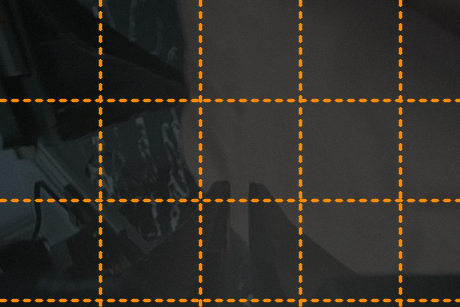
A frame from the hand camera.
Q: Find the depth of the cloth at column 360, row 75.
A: 182 mm
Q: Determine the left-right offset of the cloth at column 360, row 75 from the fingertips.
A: Right: 47 mm
